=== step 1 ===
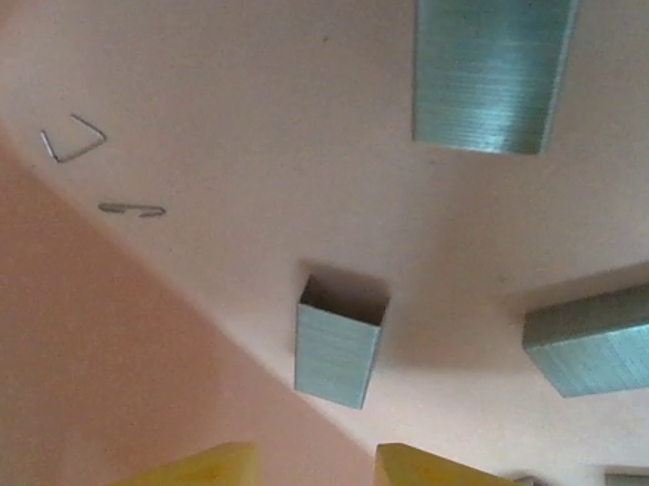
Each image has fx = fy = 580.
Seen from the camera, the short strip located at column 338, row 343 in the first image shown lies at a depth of ninety-four millimetres.
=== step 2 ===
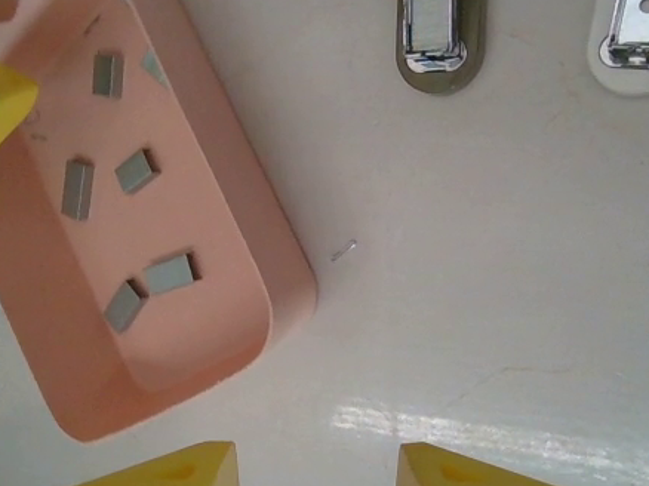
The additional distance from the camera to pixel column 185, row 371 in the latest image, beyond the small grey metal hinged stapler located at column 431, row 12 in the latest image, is seventy-nine millimetres.
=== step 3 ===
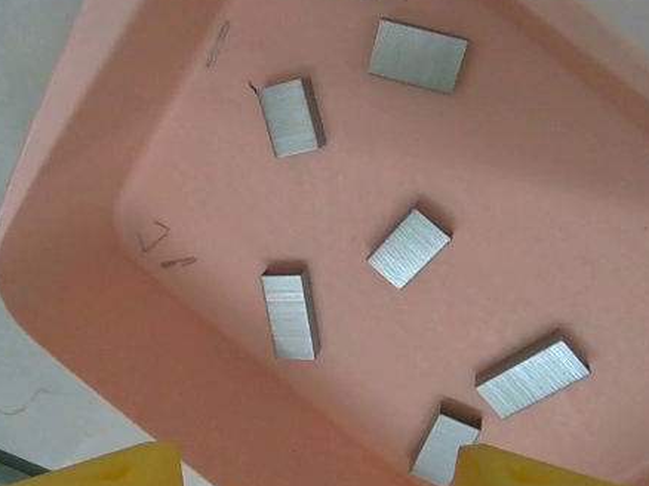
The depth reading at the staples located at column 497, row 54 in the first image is fifty-five millimetres.
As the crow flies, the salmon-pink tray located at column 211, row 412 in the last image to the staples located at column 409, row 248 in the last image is seventy-one millimetres.
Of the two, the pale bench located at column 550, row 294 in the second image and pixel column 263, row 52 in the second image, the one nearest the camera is the pale bench located at column 550, row 294 in the second image.
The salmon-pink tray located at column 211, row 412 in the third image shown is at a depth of one hundred sixty-one millimetres.
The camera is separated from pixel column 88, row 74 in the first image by seventy-five millimetres.
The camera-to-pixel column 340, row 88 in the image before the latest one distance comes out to two hundred thirteen millimetres.
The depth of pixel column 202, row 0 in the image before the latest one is two hundred thirty-seven millimetres.
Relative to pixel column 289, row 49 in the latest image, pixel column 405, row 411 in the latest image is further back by thirty-one millimetres.
